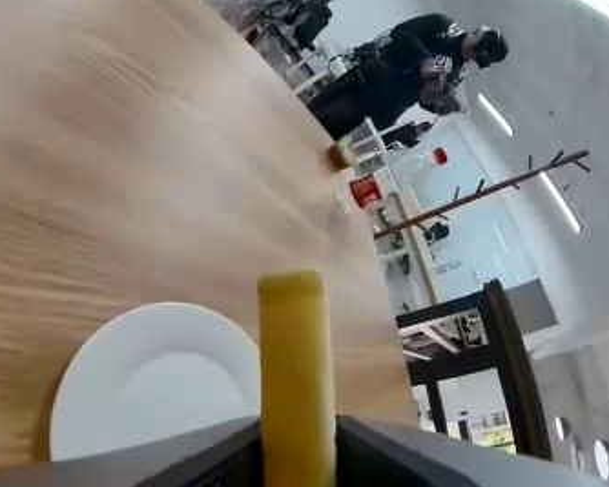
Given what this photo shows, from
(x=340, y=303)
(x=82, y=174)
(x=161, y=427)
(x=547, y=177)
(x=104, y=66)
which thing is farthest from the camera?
(x=547, y=177)

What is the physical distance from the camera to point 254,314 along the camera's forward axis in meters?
0.248

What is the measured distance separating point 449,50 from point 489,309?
59.01 inches

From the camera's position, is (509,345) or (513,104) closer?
(509,345)

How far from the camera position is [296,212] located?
40.5cm

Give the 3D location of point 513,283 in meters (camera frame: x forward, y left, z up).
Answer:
(4.438, -3.933, -0.647)

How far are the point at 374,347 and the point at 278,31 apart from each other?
223.99 inches

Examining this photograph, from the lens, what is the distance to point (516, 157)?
495.4 cm

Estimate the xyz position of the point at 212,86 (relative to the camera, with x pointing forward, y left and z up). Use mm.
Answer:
(352, 124, 217)

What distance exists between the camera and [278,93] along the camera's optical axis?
1.855ft

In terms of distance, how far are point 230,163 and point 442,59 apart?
158.7 centimetres

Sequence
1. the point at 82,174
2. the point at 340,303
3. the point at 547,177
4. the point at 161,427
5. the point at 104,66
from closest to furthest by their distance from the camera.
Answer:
the point at 161,427, the point at 82,174, the point at 104,66, the point at 340,303, the point at 547,177

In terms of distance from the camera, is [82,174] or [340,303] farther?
[340,303]

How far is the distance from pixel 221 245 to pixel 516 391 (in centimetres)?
70.6

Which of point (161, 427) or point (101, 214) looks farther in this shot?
point (101, 214)

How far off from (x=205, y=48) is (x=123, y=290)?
40.4 cm

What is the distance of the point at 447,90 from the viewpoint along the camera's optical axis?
1.323m

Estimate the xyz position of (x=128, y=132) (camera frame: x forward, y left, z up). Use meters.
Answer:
(0.209, 0.148, 0.098)

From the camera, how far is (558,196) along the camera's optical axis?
11.493 feet

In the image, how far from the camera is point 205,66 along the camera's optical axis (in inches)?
14.10

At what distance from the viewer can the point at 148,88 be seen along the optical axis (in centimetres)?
24.7

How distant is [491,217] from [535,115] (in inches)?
87.36

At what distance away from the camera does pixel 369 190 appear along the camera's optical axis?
1.801 ft
